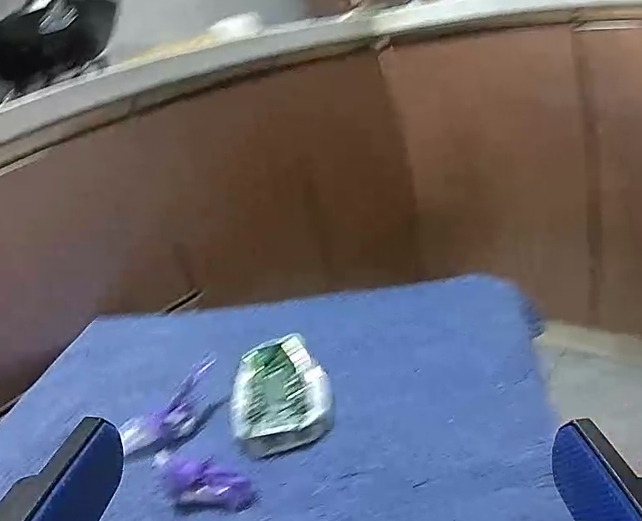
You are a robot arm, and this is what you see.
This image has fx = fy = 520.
> Does the gap between the lens and the spot at (160, 131) exceed 200 cm? (yes/no)
no
> Is the camera more than 30 cm away from the spot at (359, 431)? (yes/no)
yes
> So how far away from us is the spot at (227, 77) in this picture? Answer in a sentence.
That's 83.0 cm.
> Find the depth of the spot at (140, 401). Tell me briefly.
Looks like 50.4 cm.
